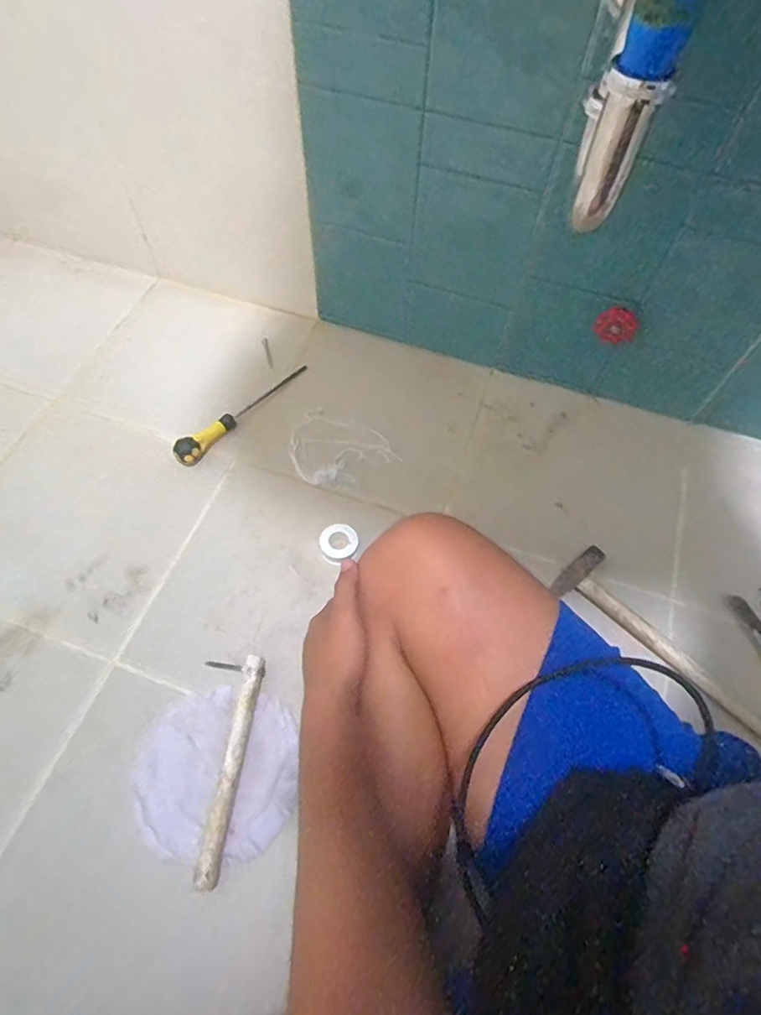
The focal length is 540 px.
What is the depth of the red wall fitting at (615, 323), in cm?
72.3
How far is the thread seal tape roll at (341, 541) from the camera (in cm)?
68.6
